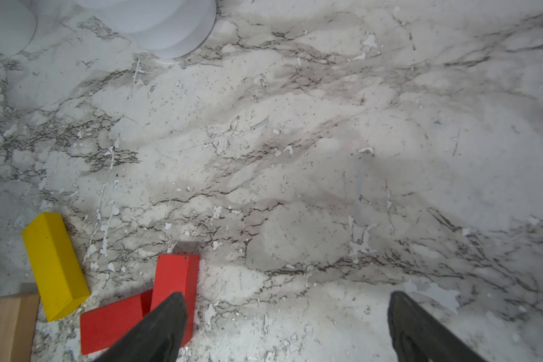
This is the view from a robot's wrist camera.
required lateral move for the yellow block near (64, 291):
left
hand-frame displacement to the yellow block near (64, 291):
left by 18.8 cm, then down by 6.8 cm, then forward by 6.0 cm
